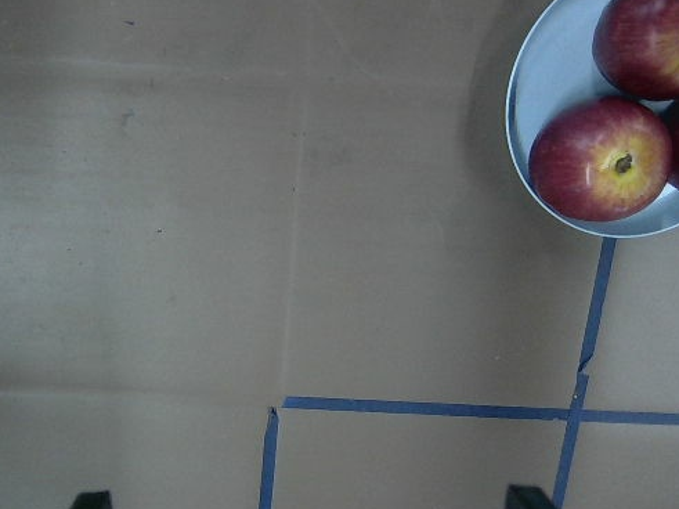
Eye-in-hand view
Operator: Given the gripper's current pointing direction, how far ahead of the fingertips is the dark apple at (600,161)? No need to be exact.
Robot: 238 mm
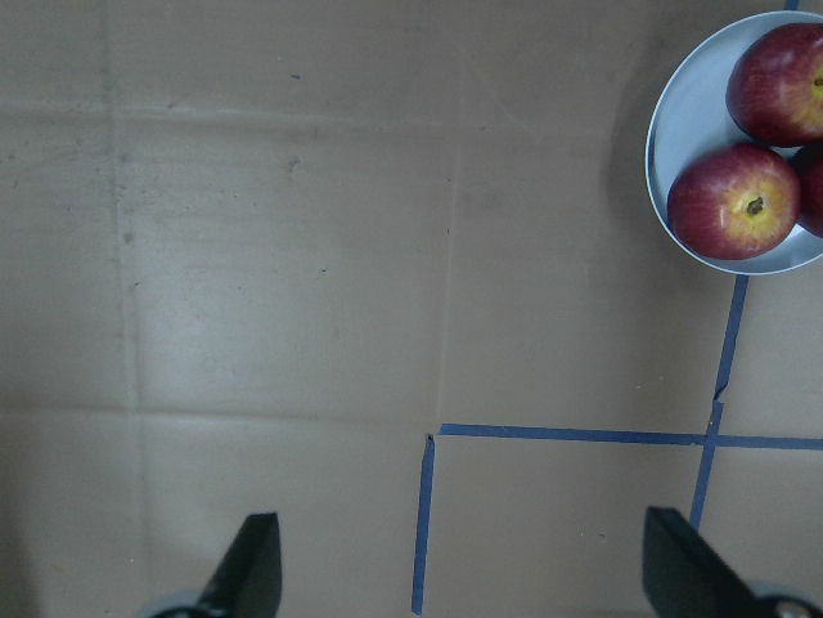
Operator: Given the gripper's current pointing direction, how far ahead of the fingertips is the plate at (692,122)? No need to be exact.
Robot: 290 mm
